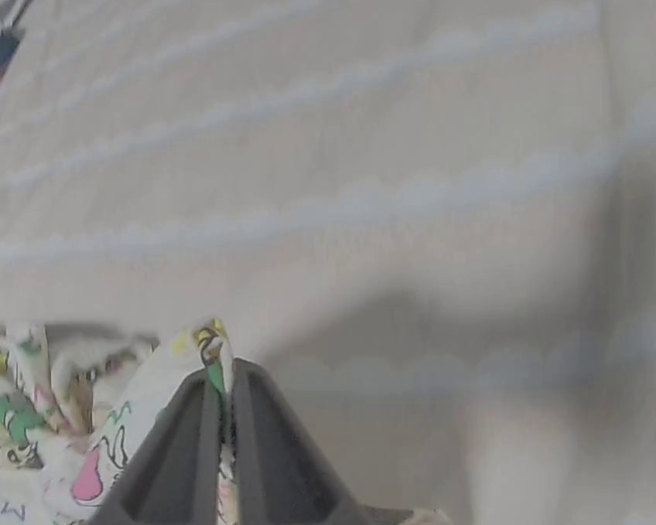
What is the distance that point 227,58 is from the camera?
246mm

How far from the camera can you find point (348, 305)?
18.7 centimetres

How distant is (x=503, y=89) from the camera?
0.597 ft

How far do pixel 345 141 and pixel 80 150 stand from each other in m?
0.227

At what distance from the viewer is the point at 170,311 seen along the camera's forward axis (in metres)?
0.214

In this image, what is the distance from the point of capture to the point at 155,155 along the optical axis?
0.810ft

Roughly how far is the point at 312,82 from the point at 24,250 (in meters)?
0.268

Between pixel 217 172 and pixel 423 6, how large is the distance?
0.157 m

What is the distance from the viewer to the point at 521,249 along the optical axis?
16.9cm

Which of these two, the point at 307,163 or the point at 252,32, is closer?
the point at 307,163

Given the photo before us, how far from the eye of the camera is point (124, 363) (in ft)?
0.649

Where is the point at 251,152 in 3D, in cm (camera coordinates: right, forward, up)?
(-4.3, 22.2, 6.2)

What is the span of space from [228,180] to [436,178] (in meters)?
0.114

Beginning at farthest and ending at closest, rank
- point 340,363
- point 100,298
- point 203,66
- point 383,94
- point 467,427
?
1. point 203,66
2. point 100,298
3. point 383,94
4. point 340,363
5. point 467,427

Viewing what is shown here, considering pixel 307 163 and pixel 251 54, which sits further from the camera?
pixel 251 54

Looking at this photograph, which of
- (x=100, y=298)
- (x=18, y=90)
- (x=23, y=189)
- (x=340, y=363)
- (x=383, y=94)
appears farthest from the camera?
(x=18, y=90)

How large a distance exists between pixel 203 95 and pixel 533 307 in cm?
22.6

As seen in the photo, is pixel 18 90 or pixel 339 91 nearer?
pixel 339 91

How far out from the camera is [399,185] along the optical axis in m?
0.191

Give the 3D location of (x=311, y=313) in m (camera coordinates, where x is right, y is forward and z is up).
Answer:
(-0.007, 0.191, -0.024)

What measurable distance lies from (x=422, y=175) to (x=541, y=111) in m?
0.064

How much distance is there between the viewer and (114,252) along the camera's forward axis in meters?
0.237

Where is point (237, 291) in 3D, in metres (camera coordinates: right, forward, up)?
(-0.045, 0.204, -0.016)
